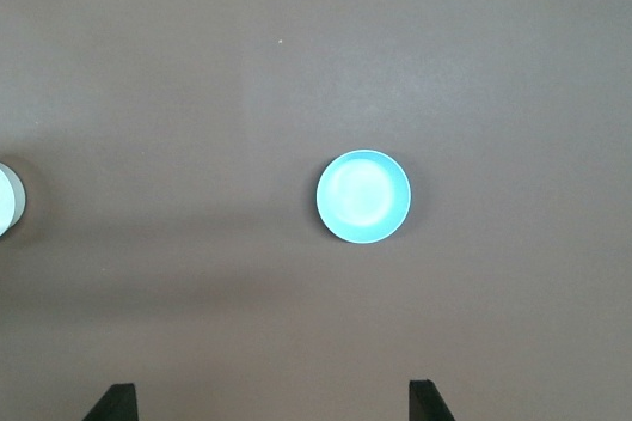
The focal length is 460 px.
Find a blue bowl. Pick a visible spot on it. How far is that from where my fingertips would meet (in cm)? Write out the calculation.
Where the fingertips would meet: pixel (273, 389), depth ≈ 16.4 cm
Blue bowl: pixel (363, 188), depth ≈ 62.8 cm
Ahead = object depth − fingertip depth = 62.8 − 16.4 = 46.4 cm
Right of the fingertips ≈ 9.2 cm
Down from the fingertips ≈ -10.4 cm
Distance = √(ahead² + right² + down²) = √(46.4² + 9.2² + (-10.4)²) = 48.4 cm
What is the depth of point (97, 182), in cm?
63.9
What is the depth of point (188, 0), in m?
0.598
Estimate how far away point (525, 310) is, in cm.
66.3
